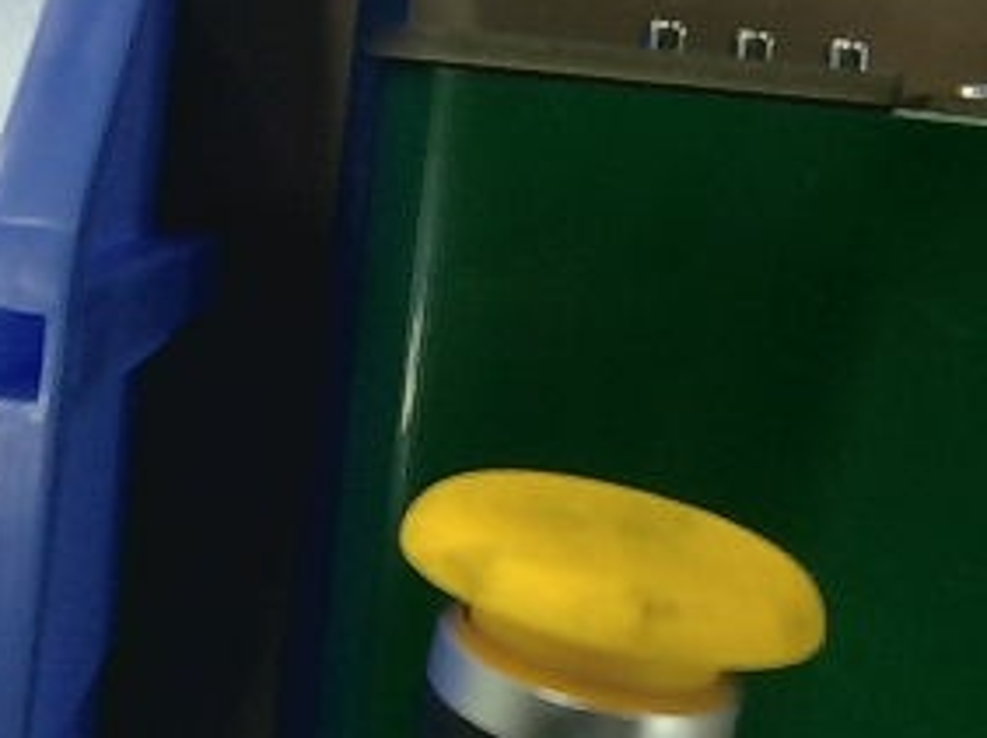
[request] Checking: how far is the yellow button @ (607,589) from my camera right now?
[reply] 14.0 centimeters
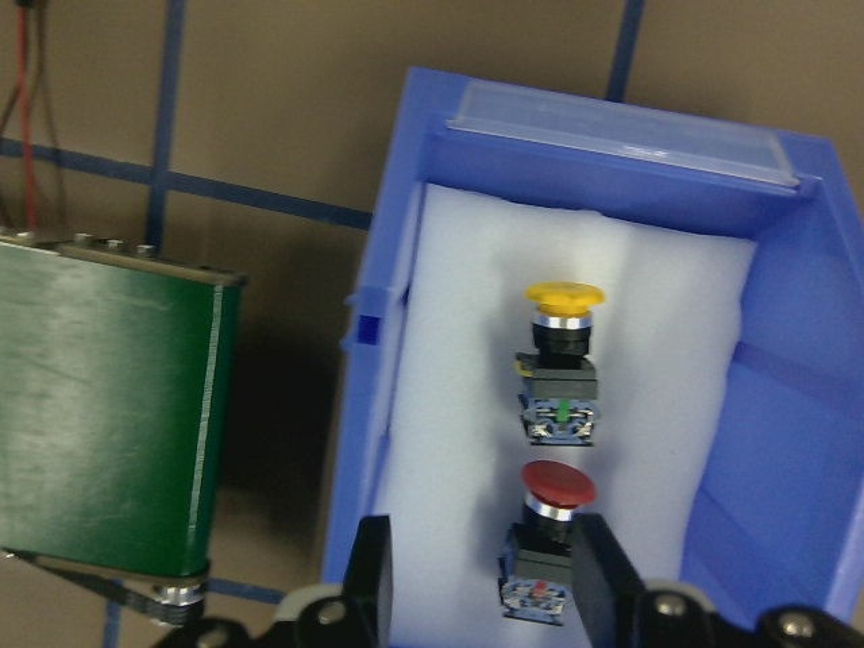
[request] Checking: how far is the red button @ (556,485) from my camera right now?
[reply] 31.9 centimeters
